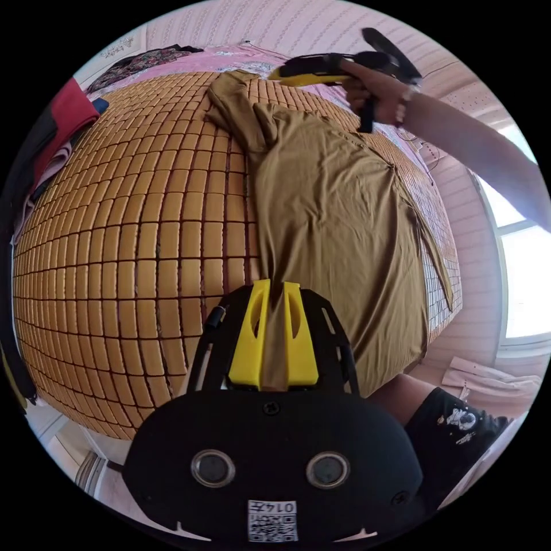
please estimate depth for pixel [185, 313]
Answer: ~16.6 cm
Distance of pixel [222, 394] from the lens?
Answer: ~4.8 cm
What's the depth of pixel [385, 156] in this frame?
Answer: ~44.1 cm
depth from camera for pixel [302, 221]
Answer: ~23.1 cm
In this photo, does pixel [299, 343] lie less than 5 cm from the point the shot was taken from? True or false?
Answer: false
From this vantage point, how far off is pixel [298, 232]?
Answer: ~22.6 cm
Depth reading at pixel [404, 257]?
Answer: ~33.3 cm
